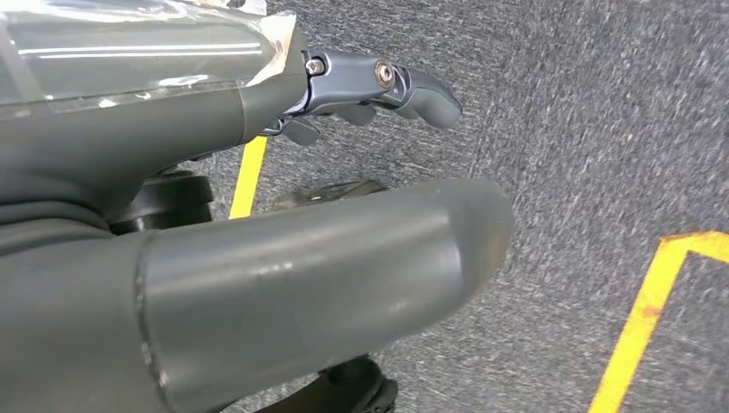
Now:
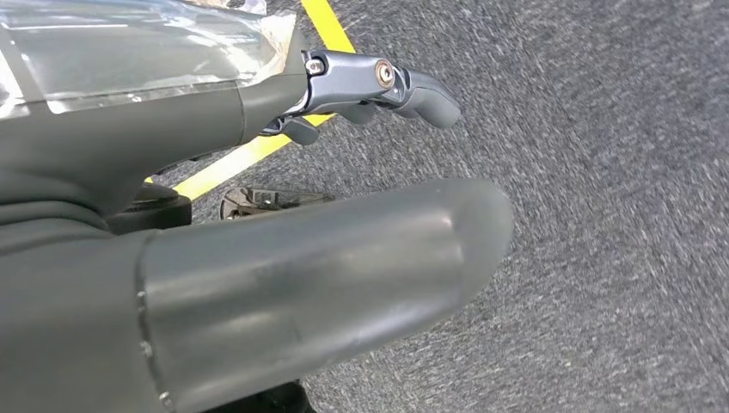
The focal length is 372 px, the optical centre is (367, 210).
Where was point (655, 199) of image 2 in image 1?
out of view
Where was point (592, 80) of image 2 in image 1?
out of view
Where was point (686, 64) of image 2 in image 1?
out of view
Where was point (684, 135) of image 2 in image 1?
out of view
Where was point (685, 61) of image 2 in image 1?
out of view
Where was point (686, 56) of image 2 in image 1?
out of view
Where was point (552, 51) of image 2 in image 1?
out of view
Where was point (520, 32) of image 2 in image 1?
out of view
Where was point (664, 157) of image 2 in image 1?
out of view
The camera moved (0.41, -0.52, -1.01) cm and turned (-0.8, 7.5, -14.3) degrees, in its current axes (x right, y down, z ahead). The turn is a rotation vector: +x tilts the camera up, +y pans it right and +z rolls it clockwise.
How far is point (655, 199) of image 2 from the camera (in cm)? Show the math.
Match in image 1: out of view, so can't triangulate
Estimated depth ≈ 23.1 cm
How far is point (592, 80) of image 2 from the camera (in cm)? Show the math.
Match in image 1: out of view, so can't triangulate
Estimated depth ≈ 22.2 cm
